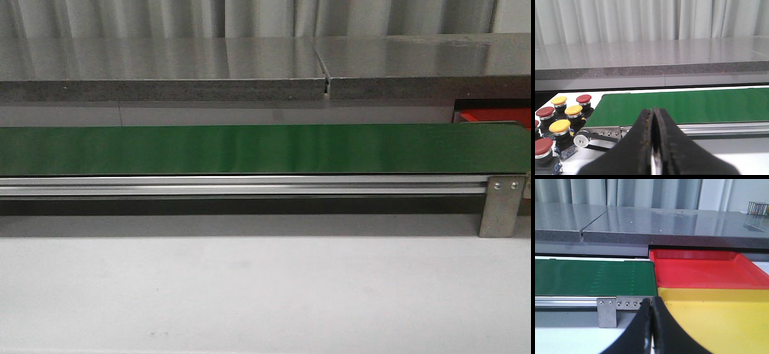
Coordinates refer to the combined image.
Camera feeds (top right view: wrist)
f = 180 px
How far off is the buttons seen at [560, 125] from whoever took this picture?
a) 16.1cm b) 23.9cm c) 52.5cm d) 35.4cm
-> d
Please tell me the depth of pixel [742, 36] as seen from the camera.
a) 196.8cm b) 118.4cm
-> b
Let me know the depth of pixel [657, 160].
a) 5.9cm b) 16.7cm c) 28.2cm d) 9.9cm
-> d
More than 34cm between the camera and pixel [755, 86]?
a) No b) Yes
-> b
